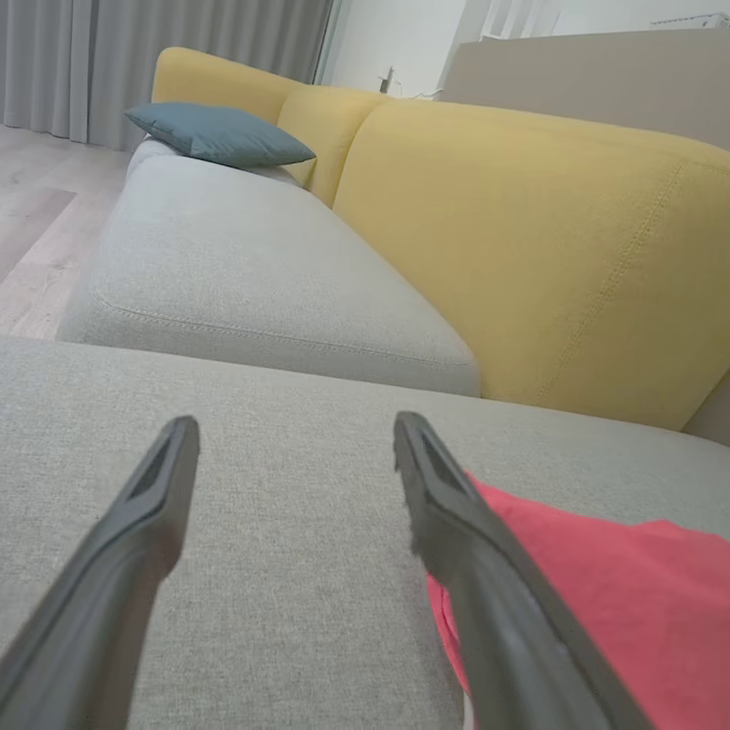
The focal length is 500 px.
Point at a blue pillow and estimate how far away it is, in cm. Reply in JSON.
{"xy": [216, 133], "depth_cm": 150.4}
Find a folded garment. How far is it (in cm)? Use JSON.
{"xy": [658, 609], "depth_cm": 21.2}
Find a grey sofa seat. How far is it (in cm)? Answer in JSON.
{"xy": [253, 264], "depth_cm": 68.9}
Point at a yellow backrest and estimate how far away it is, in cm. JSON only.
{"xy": [556, 222], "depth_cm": 66.4}
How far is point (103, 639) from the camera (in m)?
0.061
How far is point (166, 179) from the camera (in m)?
1.083
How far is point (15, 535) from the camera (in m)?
0.217
